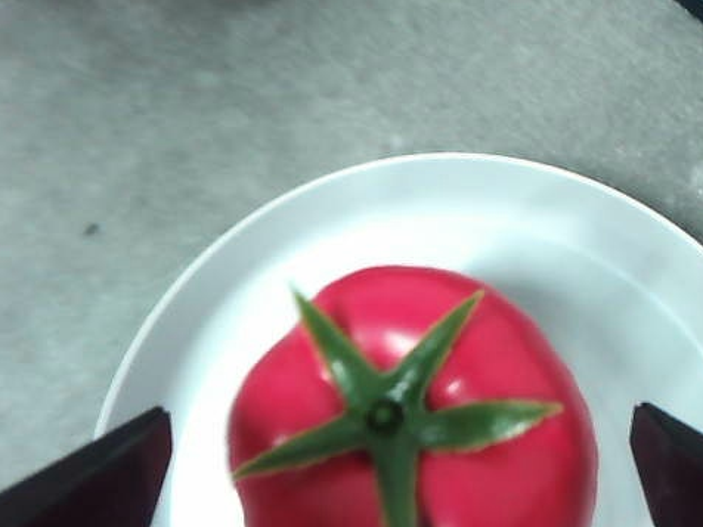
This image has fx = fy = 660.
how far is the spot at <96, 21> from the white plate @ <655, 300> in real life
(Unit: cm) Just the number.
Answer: 21.0
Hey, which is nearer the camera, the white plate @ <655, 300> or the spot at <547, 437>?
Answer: spot at <547, 437>
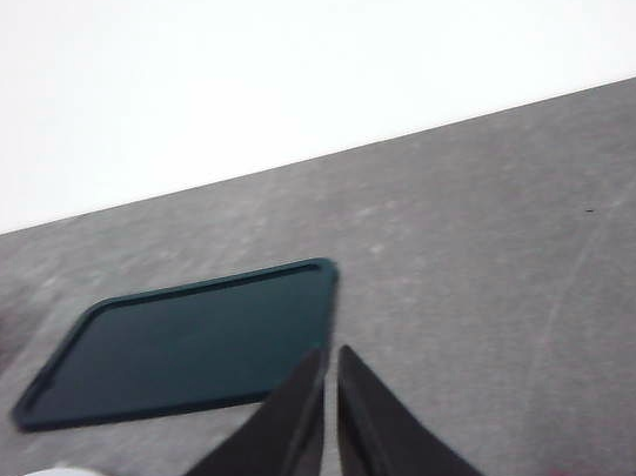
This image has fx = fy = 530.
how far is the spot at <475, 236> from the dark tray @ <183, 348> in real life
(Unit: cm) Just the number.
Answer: 27.3
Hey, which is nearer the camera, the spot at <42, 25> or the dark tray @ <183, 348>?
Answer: dark tray @ <183, 348>
